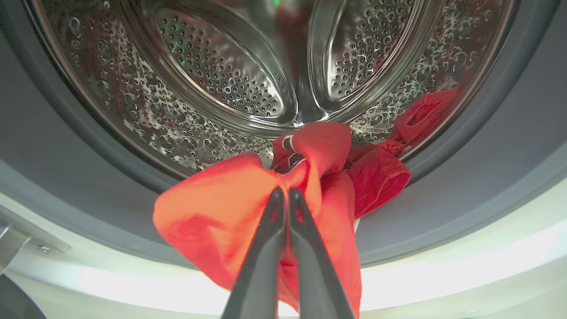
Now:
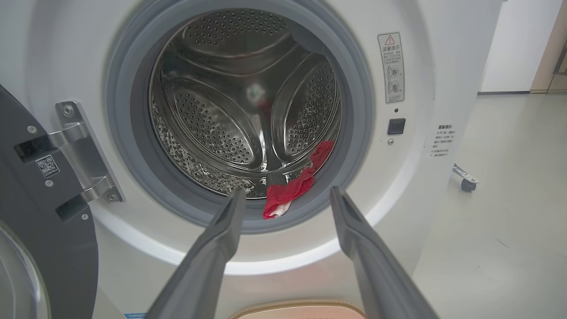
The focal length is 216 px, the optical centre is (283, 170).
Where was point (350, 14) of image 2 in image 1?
out of view
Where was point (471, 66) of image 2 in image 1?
out of view
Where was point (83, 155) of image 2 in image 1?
out of view
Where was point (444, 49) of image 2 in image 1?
out of view
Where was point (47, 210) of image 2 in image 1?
out of view
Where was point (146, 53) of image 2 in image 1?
out of view
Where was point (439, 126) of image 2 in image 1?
out of view
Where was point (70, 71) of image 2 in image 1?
out of view
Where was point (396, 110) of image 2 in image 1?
out of view
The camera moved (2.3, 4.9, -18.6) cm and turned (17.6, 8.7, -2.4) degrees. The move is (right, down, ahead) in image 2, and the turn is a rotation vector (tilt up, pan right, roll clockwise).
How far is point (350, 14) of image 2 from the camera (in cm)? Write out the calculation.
In image 1: out of view, so can't triangulate
Estimated depth ≈ 23.0 cm
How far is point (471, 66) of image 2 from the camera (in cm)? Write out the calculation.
In image 1: out of view, so can't triangulate
Estimated depth ≈ 25.4 cm
